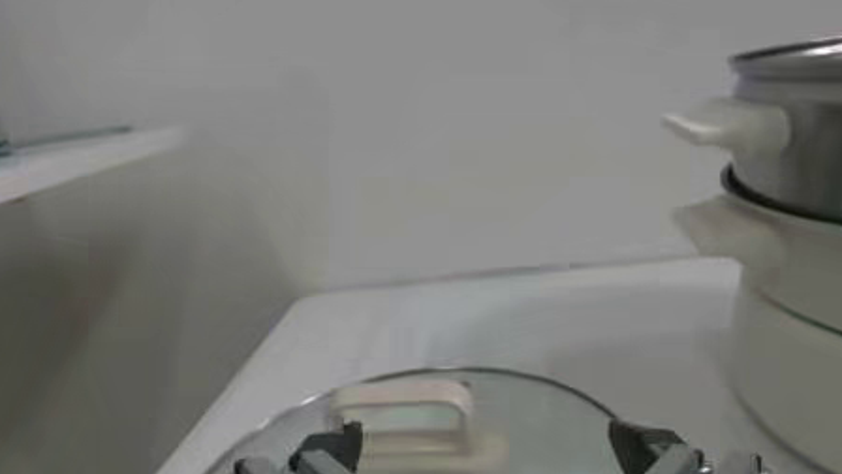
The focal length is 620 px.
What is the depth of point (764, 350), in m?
0.354
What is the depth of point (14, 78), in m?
0.656
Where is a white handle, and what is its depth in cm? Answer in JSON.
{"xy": [743, 126], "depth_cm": 30.5}
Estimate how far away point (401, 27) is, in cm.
62.0
